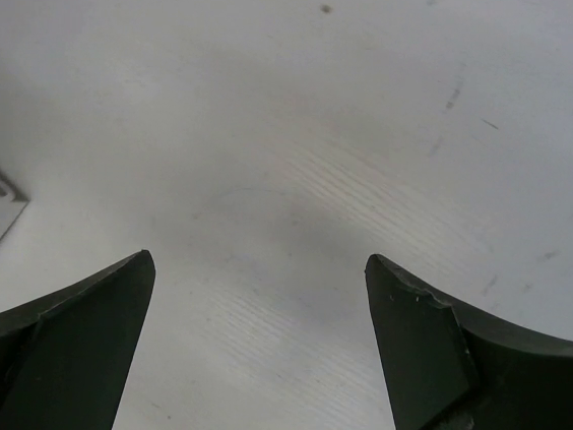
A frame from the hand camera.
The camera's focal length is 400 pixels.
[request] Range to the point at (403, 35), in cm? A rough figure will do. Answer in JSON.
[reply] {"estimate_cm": 29}
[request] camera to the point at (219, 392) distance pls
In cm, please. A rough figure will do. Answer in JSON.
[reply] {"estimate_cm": 30}
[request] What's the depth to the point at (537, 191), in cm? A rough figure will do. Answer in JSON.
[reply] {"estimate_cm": 28}
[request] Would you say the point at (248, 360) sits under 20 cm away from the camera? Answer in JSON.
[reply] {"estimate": false}
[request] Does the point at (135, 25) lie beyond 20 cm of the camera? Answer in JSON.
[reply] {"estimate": true}
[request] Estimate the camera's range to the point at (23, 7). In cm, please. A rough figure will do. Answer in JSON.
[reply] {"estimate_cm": 32}
